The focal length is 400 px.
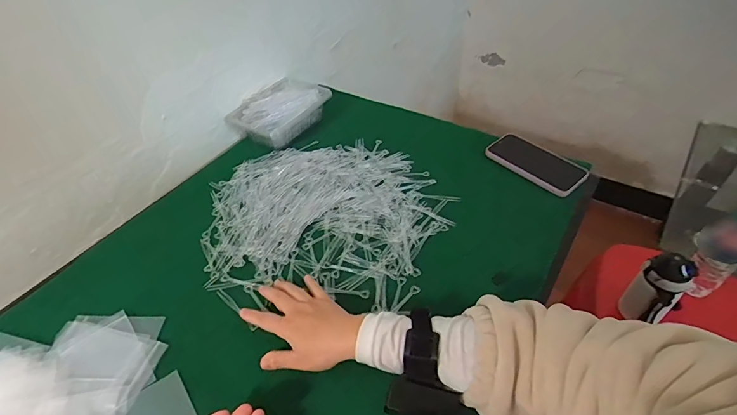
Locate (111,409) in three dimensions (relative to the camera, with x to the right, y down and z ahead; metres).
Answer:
(-0.283, 0.223, 0.446)

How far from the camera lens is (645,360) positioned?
288 mm

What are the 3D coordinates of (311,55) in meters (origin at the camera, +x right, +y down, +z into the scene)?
(-0.125, -0.334, 0.888)

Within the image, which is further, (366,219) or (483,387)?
(366,219)

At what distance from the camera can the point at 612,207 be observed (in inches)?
60.12

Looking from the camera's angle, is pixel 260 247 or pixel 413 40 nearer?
pixel 260 247

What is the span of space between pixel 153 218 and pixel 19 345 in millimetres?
354

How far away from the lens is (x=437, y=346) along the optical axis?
0.418 metres

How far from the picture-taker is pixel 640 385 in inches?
11.04

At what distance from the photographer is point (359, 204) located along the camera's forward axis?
635mm

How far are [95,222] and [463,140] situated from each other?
0.621 m

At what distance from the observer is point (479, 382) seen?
1.289 feet

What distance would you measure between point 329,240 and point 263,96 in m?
0.351

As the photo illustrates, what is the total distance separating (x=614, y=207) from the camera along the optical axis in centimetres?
152.1

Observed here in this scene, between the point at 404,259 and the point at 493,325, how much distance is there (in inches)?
7.01

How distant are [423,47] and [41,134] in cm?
102.1

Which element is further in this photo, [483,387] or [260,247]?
[260,247]

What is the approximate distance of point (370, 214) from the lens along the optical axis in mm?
623

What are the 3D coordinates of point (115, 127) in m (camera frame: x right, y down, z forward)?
(-0.389, -0.122, 0.622)

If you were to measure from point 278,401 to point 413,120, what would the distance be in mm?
531

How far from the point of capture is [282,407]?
0.442 m

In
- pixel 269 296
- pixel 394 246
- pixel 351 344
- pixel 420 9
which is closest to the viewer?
pixel 351 344

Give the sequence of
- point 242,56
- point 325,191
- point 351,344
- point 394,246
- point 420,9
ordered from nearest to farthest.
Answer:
1. point 351,344
2. point 394,246
3. point 325,191
4. point 242,56
5. point 420,9
